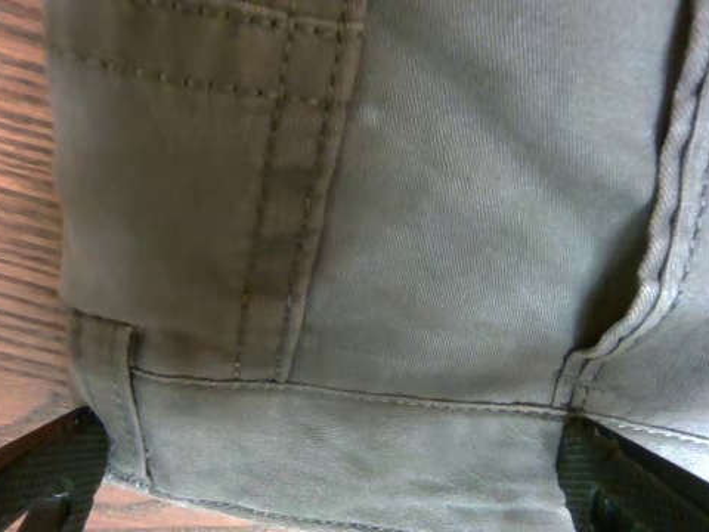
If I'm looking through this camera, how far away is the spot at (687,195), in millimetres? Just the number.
74

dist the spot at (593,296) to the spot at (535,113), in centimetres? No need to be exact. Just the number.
3

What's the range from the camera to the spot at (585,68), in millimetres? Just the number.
66

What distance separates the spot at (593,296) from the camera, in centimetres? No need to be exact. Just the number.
8

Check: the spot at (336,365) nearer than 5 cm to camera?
no

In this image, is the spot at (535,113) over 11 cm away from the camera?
no

